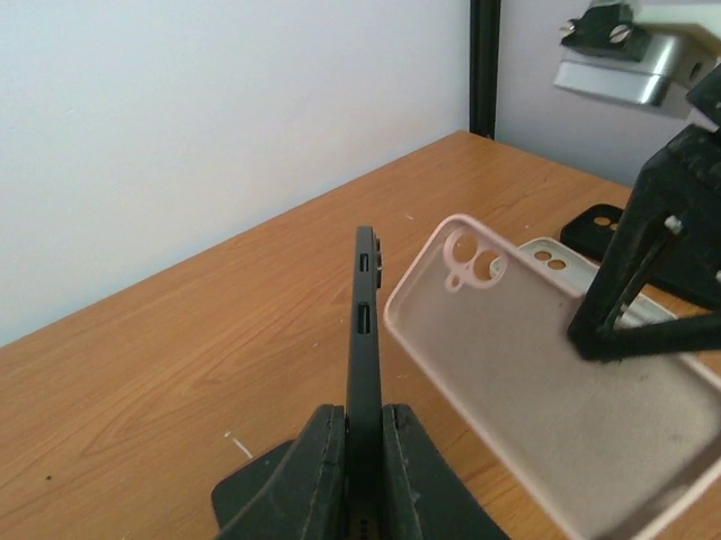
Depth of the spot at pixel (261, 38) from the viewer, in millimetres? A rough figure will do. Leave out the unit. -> 464
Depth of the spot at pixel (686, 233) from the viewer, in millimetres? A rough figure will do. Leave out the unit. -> 134
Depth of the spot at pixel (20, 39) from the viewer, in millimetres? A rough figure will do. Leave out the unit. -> 360
